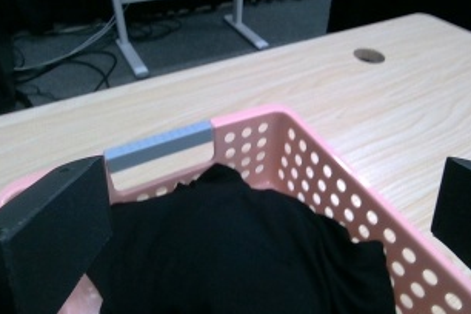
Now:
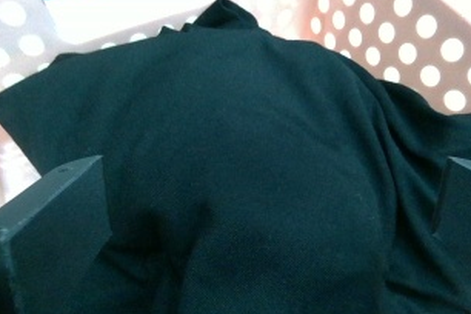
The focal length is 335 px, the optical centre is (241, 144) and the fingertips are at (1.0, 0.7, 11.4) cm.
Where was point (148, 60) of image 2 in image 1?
[169, 209]
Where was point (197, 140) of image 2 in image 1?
[201, 262]
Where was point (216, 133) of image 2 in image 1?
[212, 257]
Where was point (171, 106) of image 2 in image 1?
[185, 240]
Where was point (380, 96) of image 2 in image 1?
[320, 227]
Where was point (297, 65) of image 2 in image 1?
[264, 208]
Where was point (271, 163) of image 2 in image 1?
[246, 276]
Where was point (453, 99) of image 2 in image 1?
[363, 230]
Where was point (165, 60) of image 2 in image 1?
[180, 208]
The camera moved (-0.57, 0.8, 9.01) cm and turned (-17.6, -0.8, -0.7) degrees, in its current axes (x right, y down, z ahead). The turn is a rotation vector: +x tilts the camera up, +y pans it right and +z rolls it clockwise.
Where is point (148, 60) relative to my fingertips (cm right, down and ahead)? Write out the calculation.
Same point in image 1: (169, 209)
Lens distortion: small
Without the rotation = (169, 209) rotated by (17.6, 0.8, 0.7) degrees = (175, 104)
Disparity in y = 104 − 60 = 44 px
Pixels from centre = 104 − 144 = -40 px
Depth = (focal length × move down − pixels from centre × move ahead) / disparity = (335 × 0.8 − (-40) × 9.01) / 44 = (268 − (-360.4)) / 44 = 628.4 / 44 = 14.3 cm
Right of the camera = (x − centre x) × depth / focal length = (148 − 241) × 14.3 / 335 = -4.0 cm
Down from the camera = (y − centre y) × depth / focal length = (60 − 144) × 14.3 / 335 = -3.6 cm
From the fingertips = (right, down, depth) − fingertips = (-4.0, -3.6, 14.3) − (1.0, 0.7, 11.4) = (-5.0, -4.3, 2.9) cm
Between the fingers? no
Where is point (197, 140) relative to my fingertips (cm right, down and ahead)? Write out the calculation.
Same point in image 1: (201, 262)
Lens distortion: small
Without the rotation = (201, 262) rotated by (17.6, 0.8, 0.7) degrees = (207, 154)
Disparity in y = 154 − 140 = 14 px
Pixels from centre = 154 − 144 = 10 px
Depth = (focal length × move down − pixels from centre × move ahead) / disparity = (335 × 0.8 − 10 × 9.01) / 14 = (268 − 90.1) / 14 = 177.9 / 14 = 12.7 cm
Right of the camera = (x − centre x) × depth / focal length = (197 − 241) × 12.7 / 335 = -1.7 cm
Down from the camera = (y − centre y) × depth / focal length = (140 − 144) × 12.7 / 335 = -0.2 cm
From the fingertips = (right, down, depth) − fingertips = (-1.7, -0.2, 12.7) − (1.0, 0.7, 11.4) = (-2.7, -0.9, 1.3) cm
Between the fingers? no
